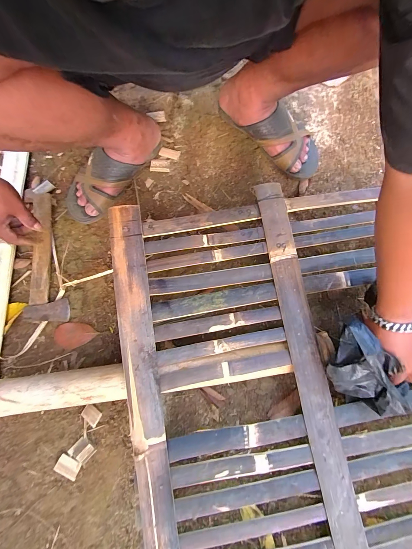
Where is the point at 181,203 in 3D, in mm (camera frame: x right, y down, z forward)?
(-56, -160, 568)

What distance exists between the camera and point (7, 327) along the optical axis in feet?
1.611

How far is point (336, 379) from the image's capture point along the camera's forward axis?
0.392 m

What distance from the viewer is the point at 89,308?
0.514 metres

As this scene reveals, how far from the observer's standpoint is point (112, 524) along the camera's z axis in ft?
1.387

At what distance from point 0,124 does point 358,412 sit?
2.067 feet

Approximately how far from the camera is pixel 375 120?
23.15 inches

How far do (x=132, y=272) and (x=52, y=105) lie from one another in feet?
0.788

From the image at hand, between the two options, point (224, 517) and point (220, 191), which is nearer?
point (224, 517)

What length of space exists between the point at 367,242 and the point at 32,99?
0.604 metres

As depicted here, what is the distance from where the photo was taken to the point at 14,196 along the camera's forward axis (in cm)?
44.2

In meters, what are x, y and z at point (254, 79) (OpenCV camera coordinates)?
(0.086, -0.348, 0.449)

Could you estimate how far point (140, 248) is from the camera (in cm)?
43.9

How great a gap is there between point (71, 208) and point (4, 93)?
0.304 meters

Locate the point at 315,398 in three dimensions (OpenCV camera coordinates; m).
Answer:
(0.175, 0.199, 0.405)

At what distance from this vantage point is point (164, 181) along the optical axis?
57.6cm

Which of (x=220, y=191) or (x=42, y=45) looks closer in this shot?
(x=42, y=45)

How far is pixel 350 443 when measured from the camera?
0.406 metres

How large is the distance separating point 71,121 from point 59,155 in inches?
13.91

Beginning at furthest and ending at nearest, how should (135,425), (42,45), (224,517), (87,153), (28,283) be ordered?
(87,153) → (28,283) → (224,517) → (135,425) → (42,45)

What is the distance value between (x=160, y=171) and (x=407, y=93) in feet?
1.582

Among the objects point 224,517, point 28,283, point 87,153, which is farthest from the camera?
point 87,153

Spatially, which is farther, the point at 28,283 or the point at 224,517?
the point at 28,283
